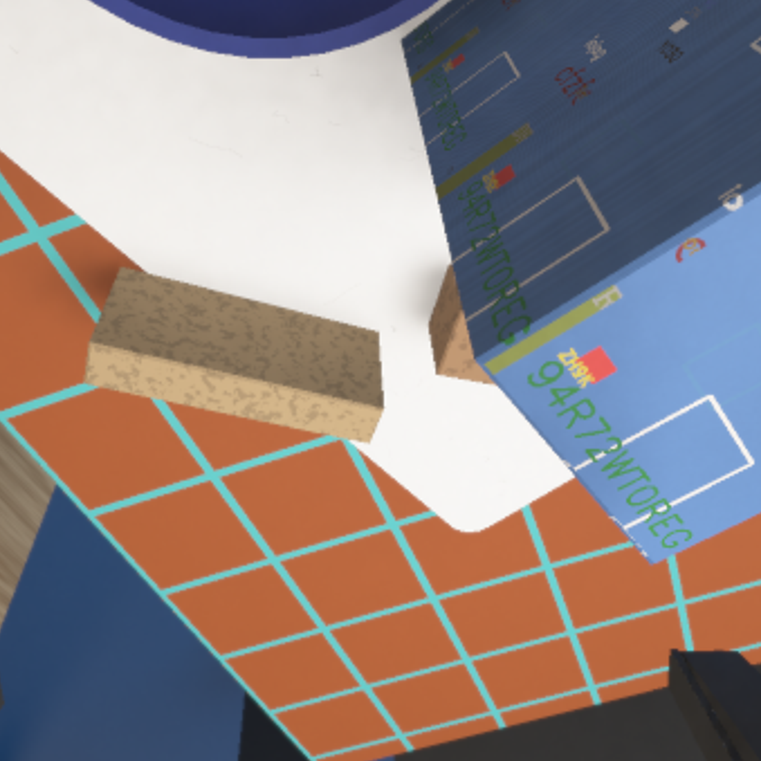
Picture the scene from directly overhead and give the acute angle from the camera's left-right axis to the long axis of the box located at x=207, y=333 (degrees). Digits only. 18
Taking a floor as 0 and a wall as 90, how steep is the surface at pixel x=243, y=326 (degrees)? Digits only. 90
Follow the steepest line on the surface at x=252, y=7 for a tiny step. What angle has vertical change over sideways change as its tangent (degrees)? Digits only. 70
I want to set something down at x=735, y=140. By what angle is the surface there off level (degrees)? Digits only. 90
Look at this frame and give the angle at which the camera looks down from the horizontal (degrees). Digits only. 53
